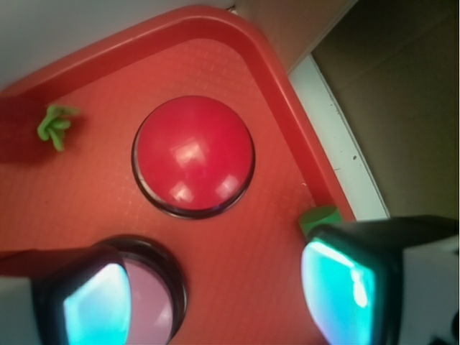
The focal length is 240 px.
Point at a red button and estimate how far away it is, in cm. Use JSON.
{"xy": [194, 159], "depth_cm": 14.7}
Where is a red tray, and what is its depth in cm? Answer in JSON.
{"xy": [80, 198], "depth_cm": 17.3}
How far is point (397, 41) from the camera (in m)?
0.132
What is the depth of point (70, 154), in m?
0.174
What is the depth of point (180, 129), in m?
0.149
